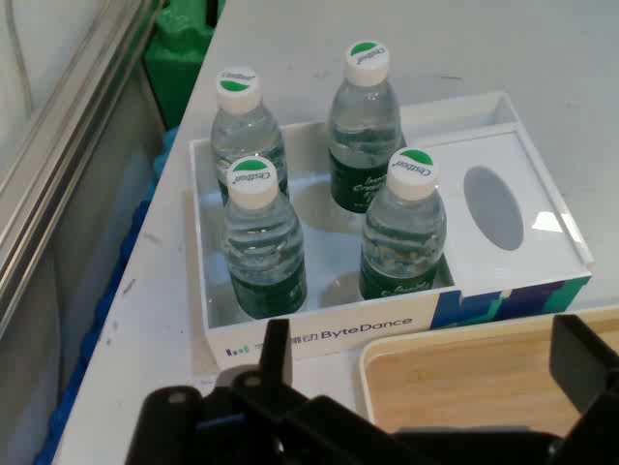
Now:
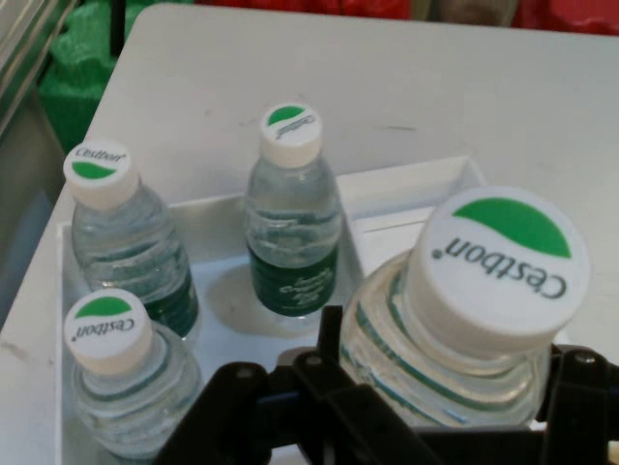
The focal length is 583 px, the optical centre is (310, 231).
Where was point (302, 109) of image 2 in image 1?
[375, 44]
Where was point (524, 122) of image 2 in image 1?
[556, 72]
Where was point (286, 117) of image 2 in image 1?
[364, 49]
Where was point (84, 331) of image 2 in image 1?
[239, 178]
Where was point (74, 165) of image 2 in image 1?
[222, 82]
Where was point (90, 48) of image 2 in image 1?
[189, 19]
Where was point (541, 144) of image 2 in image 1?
[569, 90]
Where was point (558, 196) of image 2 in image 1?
[581, 131]
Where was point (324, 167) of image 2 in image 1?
[389, 89]
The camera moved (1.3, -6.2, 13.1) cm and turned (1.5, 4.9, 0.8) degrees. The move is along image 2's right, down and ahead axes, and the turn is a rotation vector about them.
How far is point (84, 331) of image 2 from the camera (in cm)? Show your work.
Same point in image 1: (239, 178)
Lens distortion: small
Without the rotation = (239, 178) rotated by (-1.5, -4.9, -0.8) degrees = (187, 194)
Parallax in y = 194 - 331 = -137 px
Pixels from centre = 194 - 231 = -37 px
Depth = (focal length · move down - pixels from centre · move ahead) / parallax = (583 · (-6.2) - (-37) · 13.1) / (-137) = (-3614.6 - (-484.7)) / (-137) = -3129.9 / (-137) = 22.8 cm
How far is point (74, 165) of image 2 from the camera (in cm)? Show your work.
Same point in image 1: (222, 82)
Lens distortion: small
Without the rotation = (222, 82) rotated by (-1.5, -4.9, -0.8) degrees = (169, 97)
Parallax in x = 169 - 74 = 95 px
Pixels from centre = 169 - 310 = -141 px
Depth = (focal length · move right - pixels from centre · move ahead) / parallax = (583 · 1.3 - (-141) · 13.1) / 95 = (757.9 - (-1847.1)) / 95 = 2605 / 95 = 27.4 cm
